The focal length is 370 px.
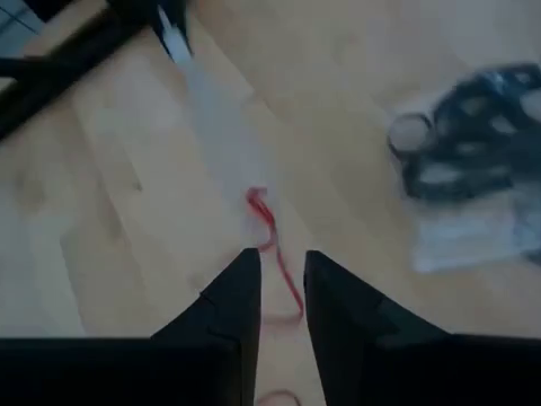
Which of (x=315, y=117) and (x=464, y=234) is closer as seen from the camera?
(x=464, y=234)

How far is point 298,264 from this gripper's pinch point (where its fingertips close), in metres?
0.23

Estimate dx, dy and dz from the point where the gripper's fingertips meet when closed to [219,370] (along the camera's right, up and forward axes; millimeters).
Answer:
(-9, -2, -64)

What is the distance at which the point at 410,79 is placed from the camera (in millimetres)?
377

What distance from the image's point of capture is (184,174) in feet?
1.36

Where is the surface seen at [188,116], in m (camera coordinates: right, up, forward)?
(-0.101, 0.106, 0.444)

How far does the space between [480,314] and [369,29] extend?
30.7 centimetres

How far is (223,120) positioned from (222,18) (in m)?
0.16

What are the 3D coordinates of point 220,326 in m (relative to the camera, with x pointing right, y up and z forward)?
(-0.009, -0.021, 0.063)

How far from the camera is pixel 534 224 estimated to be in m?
0.29

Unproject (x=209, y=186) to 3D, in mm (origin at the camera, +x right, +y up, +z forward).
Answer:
(-68, 18, 398)

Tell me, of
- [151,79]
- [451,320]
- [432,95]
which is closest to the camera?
[451,320]

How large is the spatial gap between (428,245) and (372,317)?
261 millimetres

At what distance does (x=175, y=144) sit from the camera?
0.43 m

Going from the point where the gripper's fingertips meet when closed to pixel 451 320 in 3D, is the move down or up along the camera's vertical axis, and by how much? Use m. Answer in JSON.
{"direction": "down", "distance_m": 0.072}

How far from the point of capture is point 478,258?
0.949ft

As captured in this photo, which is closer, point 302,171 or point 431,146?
point 431,146

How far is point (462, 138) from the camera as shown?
0.34 metres

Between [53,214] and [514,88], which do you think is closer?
[514,88]

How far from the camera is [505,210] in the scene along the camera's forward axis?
0.30 m

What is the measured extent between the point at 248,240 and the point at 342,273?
27.9 cm

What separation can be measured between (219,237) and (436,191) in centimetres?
20.5

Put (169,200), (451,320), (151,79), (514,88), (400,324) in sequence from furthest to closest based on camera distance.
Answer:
1. (151,79)
2. (169,200)
3. (514,88)
4. (451,320)
5. (400,324)

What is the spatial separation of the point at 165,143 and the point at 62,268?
19.2cm

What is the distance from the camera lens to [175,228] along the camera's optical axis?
1.284 ft

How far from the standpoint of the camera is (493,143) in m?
0.33

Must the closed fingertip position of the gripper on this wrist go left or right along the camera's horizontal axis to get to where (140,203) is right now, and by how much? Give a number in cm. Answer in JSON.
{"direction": "left", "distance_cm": 15.4}
